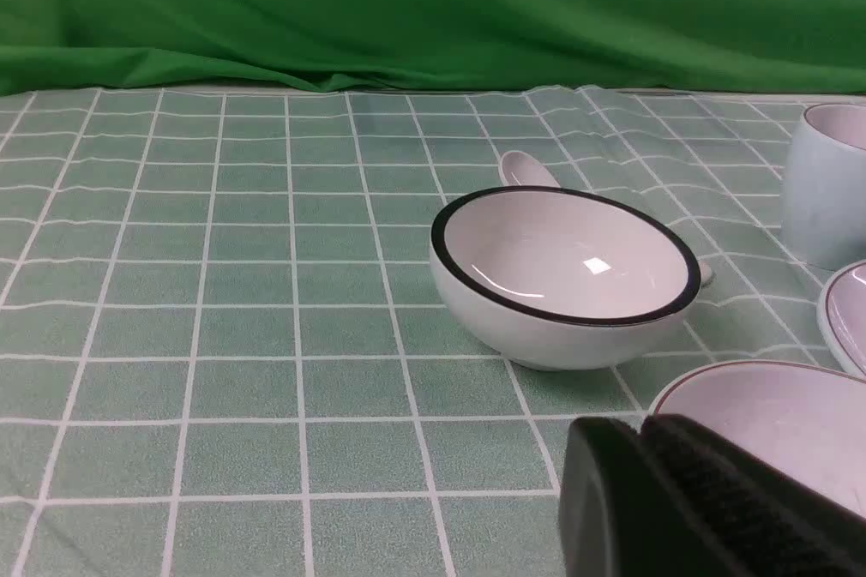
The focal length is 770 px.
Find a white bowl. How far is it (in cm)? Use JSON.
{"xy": [563, 278], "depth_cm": 36.6}
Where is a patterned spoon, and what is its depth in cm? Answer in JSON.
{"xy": [524, 168], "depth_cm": 48.6}
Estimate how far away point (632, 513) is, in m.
0.09
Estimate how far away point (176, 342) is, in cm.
35.4
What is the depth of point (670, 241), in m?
0.35
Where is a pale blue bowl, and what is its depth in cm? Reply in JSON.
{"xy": [782, 414], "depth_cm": 29.8}
